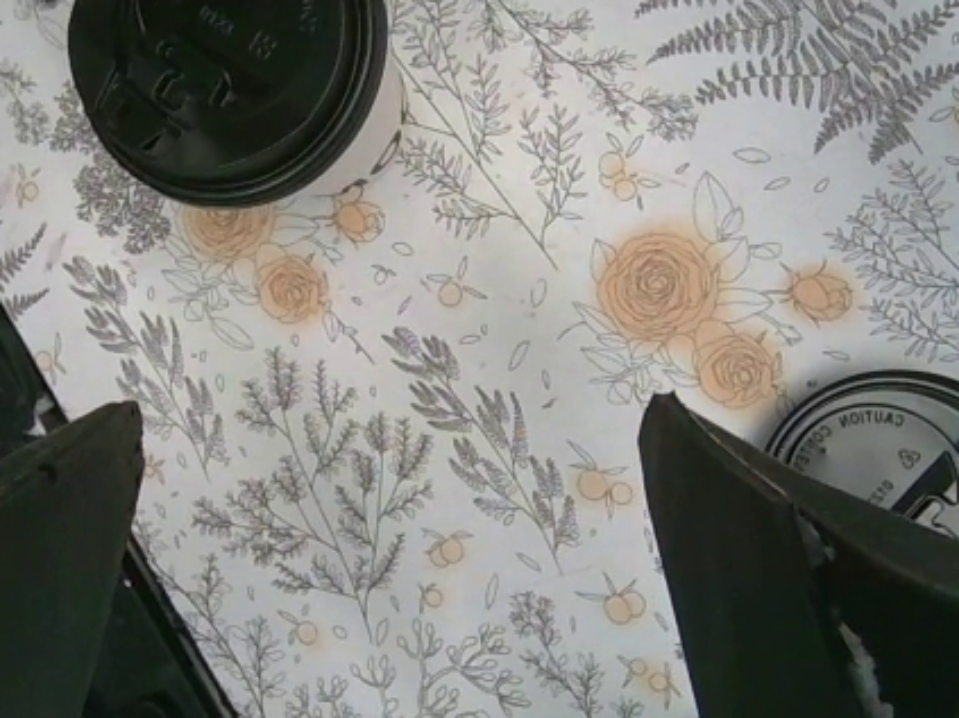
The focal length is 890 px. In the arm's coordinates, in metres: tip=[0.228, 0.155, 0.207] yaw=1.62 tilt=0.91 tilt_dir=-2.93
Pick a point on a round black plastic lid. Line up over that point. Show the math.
Round black plastic lid: at (926, 447)
Going straight down, the gripper lands at: (502, 369)
Gap right in the picture ≈ 0.147 m
Gap up in the picture ≈ -0.024 m
Picture right, in the arm's axes = (cos(yaw), sin(yaw)) = (cos(1.62), sin(1.62)) = (-0.049, 0.999)
Picture up, in the arm's axes = (-sin(yaw), cos(yaw)) = (-0.999, -0.049)
Move = gap right × picture right + gap up × picture up = 0.147 × (-0.049, 0.999) + (-0.024) × (-0.999, -0.049) = (0.017, 0.148) m
New position = tip + move = (0.228, 0.155) + (0.017, 0.148) = (0.245, 0.303) m
Distance to move = √(0.017² + 0.148²) = 0.149 m
Lined up to begin with (within 0.02 m)? 0.149 ≥ 0.02, so no
